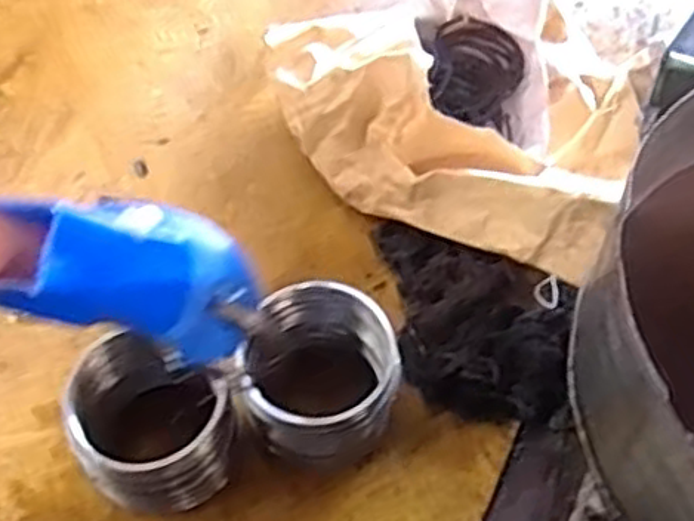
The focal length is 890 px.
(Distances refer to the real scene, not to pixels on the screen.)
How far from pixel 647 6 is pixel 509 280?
1.797 feet

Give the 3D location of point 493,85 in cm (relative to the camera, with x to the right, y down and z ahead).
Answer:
(20.4, -24.4, 122.5)

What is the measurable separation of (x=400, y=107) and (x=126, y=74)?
0.460 m

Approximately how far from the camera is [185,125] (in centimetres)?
125.7

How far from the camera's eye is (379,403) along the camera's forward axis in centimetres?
88.0

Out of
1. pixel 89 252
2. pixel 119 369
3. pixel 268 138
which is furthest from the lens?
pixel 268 138

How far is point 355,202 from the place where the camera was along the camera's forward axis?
3.705ft

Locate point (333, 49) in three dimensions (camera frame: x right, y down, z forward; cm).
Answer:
(-1.7, -27.3, 114.8)

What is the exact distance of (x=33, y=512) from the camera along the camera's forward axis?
3.211 ft

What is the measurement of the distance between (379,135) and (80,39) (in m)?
0.528

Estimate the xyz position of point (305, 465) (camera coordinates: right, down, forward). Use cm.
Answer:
(-4.5, 22.5, 97.2)

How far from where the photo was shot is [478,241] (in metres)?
1.035

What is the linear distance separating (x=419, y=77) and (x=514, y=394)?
383 mm

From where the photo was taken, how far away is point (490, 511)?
95.1cm

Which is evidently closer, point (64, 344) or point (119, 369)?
point (119, 369)

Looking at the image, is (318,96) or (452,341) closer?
(452,341)

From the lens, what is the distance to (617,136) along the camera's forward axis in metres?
0.995

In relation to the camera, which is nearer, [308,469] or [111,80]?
[308,469]

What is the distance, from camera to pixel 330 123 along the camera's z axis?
112.2 cm

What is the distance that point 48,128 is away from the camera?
1.276 meters

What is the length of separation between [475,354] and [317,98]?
383 mm

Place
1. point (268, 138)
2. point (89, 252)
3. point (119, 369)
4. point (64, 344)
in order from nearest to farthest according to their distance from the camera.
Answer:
point (89, 252) → point (119, 369) → point (64, 344) → point (268, 138)

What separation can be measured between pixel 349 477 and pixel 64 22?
2.713 feet
